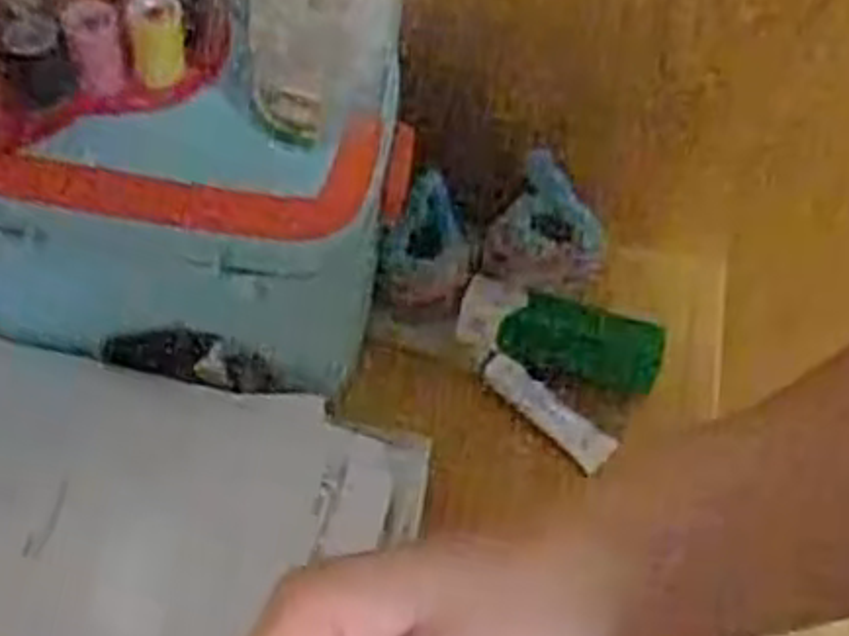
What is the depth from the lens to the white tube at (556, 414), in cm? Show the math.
Edge pixels: (486, 358), (606, 463)
True size across the view ~ 8.3 cm
Apparent size = sqrt((606 - 486)**2 + (463 - 358)**2) = 159 px
Focal length ~ 1310 px
Depth = focal length * true size / apparent size = 1310 * 8.3 / 159 = 68.4 cm
